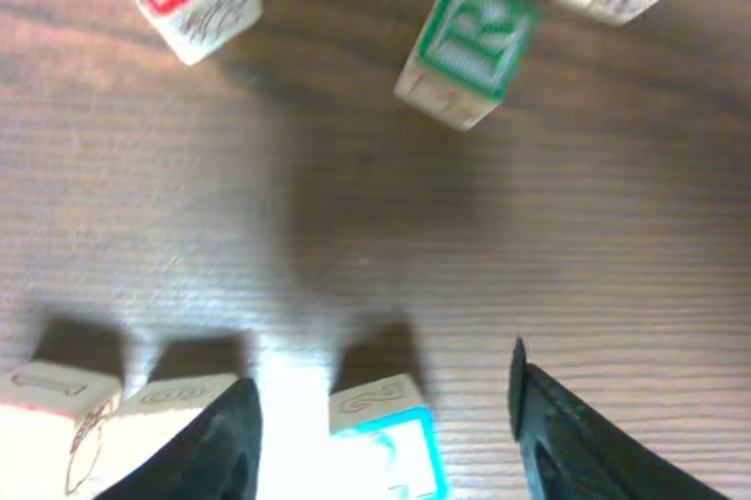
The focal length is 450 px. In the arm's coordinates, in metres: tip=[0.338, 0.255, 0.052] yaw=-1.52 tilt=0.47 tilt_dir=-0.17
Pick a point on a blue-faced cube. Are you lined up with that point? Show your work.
Blue-faced cube: pixel (379, 412)
Going straight down, the gripper lands at: (359, 355)
Error right in the picture ≈ 0.004 m
Error up in the picture ≈ -0.011 m
Picture right, in the arm's axes = (cos(yaw), sin(yaw)) = (cos(-1.52), sin(-1.52)) = (0.051, -0.999)
Picture up, in the arm's axes = (-sin(yaw), cos(yaw)) = (0.999, 0.051)
Move = error right × picture right + error up × picture up = 0.004 × (0.051, -0.999) + (-0.011) × (0.999, 0.051) = (-0.011, -0.005) m
Goal = tip + move = (0.338, 0.255) + (-0.011, -0.005) = (0.327, 0.250) m
Length of the move = √((-0.011)² + (-0.005)²) = 0.012 m
Lined up (within 0.02 m)? 0.012 < 0.02, so yes
